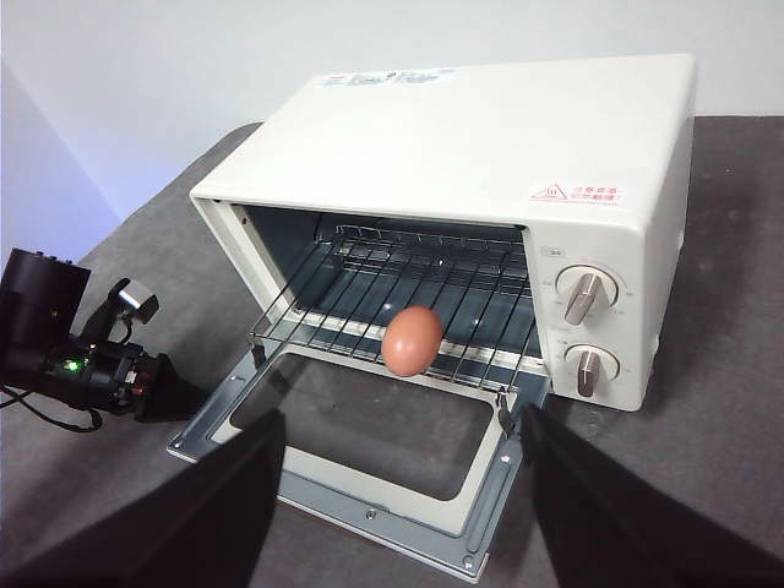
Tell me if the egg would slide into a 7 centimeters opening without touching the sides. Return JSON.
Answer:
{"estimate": true}
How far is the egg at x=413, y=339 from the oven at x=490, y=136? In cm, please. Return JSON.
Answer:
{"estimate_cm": 15.9}
